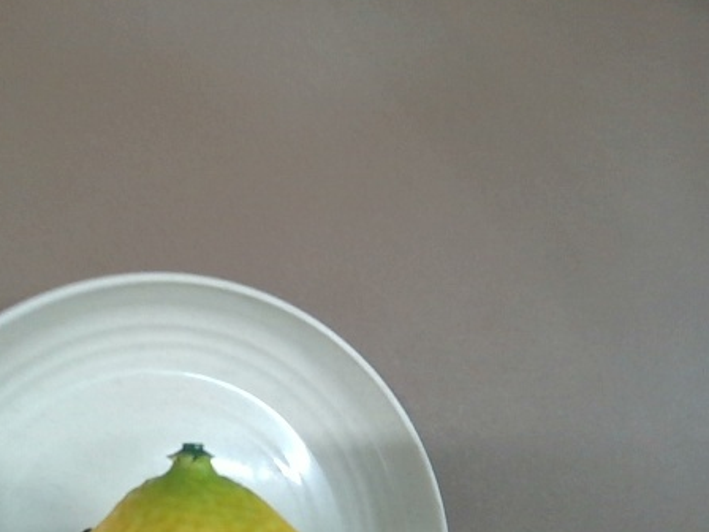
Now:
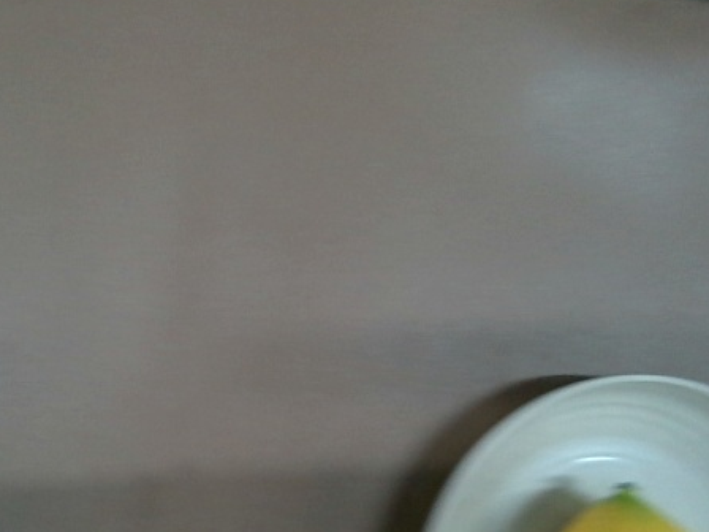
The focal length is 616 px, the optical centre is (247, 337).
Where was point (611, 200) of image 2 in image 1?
[199, 95]
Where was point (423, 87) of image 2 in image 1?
out of view
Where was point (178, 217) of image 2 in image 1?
out of view
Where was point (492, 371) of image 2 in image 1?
[21, 276]
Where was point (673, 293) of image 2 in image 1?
[270, 211]
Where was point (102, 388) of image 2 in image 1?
out of view
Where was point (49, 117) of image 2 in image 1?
out of view
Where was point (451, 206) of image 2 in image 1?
out of view
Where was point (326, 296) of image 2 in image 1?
out of view
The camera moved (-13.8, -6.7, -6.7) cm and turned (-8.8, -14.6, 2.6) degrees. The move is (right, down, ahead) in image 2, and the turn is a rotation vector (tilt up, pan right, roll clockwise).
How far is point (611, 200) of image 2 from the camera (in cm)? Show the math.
Same point in image 1: (199, 95)
Lens distortion: small
Without the rotation = (199, 95) rotated by (8.8, 14.6, -2.6) degrees = (346, -27)
Shift in x = 346 - 611 = -265 px
Pixels from centre = 346 - 247 = 99 px
Depth = (focal length * move right - pixels from centre * move ahead) / shift = (616 * (-13.8) - 99 * (-6.7)) / (-265) = (-8500.8 - (-663.3)) / (-265) = -7837.5 / (-265) = 29.6 cm
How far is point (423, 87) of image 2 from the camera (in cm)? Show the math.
Same point in image 1: out of view, so can't triangulate
Depth ~ 28.4 cm
